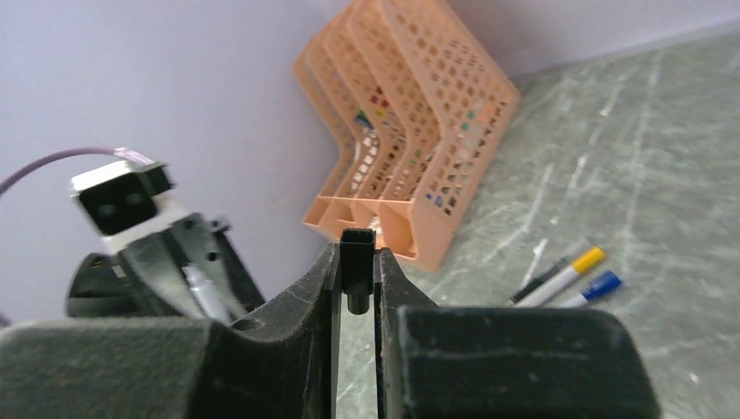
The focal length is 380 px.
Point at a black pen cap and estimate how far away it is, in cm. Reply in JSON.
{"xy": [357, 252], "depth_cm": 14.1}
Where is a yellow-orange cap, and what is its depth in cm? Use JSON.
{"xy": [586, 260], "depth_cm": 36.8}
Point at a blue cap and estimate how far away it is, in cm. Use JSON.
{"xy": [604, 282], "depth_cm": 34.3}
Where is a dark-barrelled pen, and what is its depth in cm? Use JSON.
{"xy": [533, 284], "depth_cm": 40.1}
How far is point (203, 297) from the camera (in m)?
0.226
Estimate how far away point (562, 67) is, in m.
0.571
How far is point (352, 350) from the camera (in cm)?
57.1
